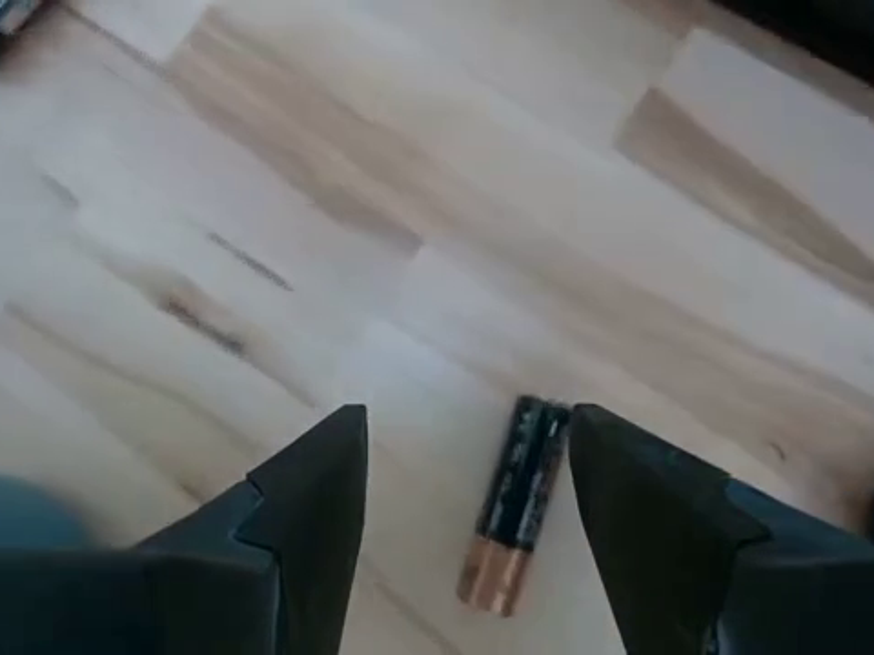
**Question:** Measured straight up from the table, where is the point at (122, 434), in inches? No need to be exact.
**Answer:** 0 inches.

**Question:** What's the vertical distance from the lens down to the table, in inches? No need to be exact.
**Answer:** 6 inches.

